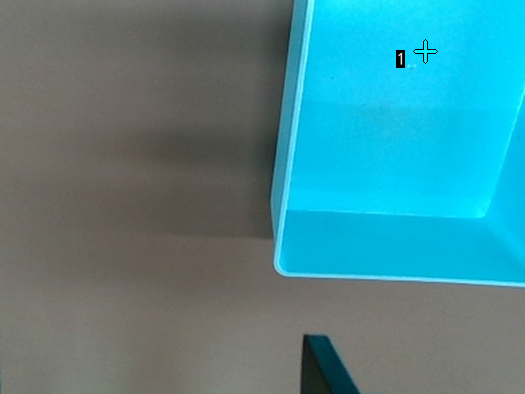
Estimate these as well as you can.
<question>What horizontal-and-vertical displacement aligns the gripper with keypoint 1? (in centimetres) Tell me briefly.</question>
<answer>Move 22.4 cm to the right and 12.1 cm up.</answer>
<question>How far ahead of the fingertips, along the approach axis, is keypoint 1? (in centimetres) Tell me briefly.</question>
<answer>That'd be 30.8 cm.</answer>
